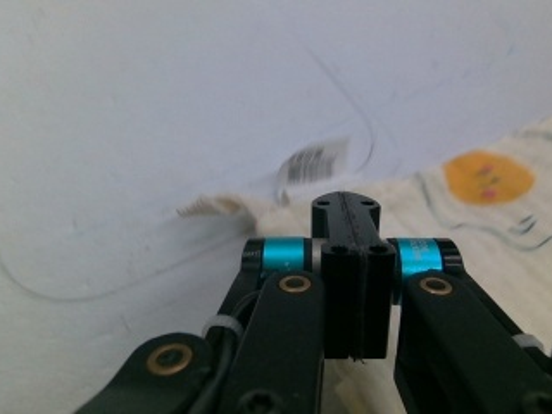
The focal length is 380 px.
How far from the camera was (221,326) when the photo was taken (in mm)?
68

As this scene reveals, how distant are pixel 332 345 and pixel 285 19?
6.87 inches

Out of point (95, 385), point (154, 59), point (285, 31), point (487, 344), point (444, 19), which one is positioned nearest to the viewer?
point (487, 344)

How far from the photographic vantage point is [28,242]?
0.123 m

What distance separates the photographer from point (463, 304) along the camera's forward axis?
64mm

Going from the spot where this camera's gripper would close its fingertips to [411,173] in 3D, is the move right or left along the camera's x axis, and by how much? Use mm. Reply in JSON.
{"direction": "right", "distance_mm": 39}

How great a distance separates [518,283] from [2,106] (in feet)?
0.677

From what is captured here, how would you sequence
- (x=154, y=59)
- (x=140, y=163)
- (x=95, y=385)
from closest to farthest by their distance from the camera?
(x=95, y=385), (x=140, y=163), (x=154, y=59)

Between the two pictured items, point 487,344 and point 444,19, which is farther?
point 444,19

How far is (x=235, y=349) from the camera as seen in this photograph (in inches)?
2.51

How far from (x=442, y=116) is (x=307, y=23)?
3.42 inches

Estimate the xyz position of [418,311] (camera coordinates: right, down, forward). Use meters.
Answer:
(0.025, 0.019, 0.065)

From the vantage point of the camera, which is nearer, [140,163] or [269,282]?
[269,282]

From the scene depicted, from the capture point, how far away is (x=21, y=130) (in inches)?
5.67

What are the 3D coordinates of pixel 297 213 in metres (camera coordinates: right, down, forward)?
(0.008, 0.002, 0.130)

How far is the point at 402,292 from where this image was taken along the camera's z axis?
7.3 centimetres

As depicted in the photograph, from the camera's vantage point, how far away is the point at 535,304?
131 mm

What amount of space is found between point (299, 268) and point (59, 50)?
0.151 meters

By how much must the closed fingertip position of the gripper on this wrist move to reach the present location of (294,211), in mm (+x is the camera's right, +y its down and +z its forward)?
(-12, -6, 21)

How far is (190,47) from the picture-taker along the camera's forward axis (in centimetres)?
17.8

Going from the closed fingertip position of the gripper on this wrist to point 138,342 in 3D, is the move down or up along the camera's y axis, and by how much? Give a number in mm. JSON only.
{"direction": "down", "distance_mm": 32}

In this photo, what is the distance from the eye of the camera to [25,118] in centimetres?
14.7

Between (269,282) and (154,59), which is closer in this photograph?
(269,282)

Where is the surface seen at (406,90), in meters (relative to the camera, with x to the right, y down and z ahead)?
(0.065, -0.058, 0.182)

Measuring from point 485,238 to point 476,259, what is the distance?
0.44 inches

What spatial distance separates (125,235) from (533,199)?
167mm

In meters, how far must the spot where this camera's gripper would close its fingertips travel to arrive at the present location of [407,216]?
0.046
